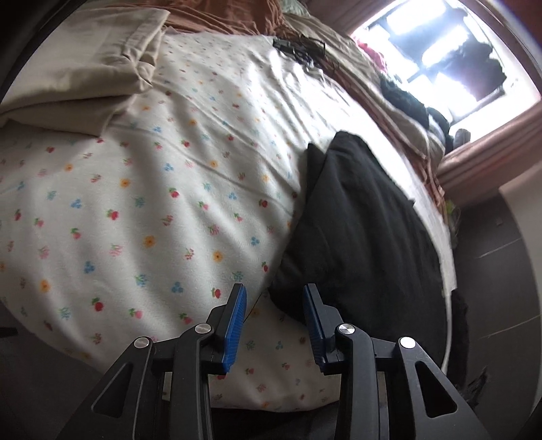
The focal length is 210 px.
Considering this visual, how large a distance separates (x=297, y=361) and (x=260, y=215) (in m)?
0.119

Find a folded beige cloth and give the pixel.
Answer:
(78, 84)

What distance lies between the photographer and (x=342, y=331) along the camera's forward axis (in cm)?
7.3

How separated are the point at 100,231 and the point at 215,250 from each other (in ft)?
0.247

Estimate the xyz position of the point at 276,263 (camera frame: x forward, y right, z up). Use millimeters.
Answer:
(157, 3, -21)

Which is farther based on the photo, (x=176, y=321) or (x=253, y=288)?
(x=253, y=288)

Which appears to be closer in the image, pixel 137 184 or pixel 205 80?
pixel 137 184

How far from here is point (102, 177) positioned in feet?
0.314

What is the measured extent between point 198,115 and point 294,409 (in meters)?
0.266

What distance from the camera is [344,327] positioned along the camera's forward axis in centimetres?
7.5

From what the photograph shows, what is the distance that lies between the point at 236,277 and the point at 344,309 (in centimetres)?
8.3

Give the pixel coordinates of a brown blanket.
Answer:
[220,17]

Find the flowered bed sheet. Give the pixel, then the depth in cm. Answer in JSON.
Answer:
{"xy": [152, 220], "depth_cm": 11.0}

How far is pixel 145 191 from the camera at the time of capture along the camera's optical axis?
112mm

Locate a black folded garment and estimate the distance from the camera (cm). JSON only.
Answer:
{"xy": [366, 237], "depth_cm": 19.7}

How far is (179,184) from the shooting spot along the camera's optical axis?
0.127 meters

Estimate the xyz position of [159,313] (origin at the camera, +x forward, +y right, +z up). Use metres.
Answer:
(0.095, -0.061, -0.043)

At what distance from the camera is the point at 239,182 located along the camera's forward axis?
0.532ft

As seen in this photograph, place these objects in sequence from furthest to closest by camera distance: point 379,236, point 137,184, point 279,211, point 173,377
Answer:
point 379,236
point 279,211
point 137,184
point 173,377

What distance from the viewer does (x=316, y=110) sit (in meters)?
0.344

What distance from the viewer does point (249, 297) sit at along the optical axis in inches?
5.28

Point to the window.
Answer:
[440,44]
